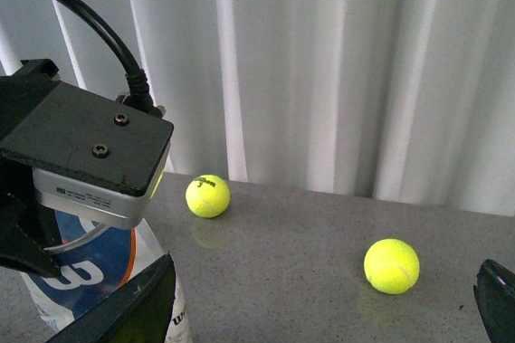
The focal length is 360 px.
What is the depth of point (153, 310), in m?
0.086
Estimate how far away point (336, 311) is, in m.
0.433
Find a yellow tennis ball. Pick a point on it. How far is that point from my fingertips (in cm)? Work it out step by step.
Where the fingertips would meet: at (318, 267), depth ≈ 10.0 cm
Yellow tennis ball: at (391, 261), depth ≈ 43.0 cm
Forward = object depth - fingertip depth = 43.0 - 10.0 = 33.0 cm
Right of the fingertips ≈ 11.3 cm
Down from the fingertips ≈ 6.7 cm
Total distance = √(forward² + right² + down²) = √(33.0² + 11.3² + 6.7²) = 35.5 cm
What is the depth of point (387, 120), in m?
0.589
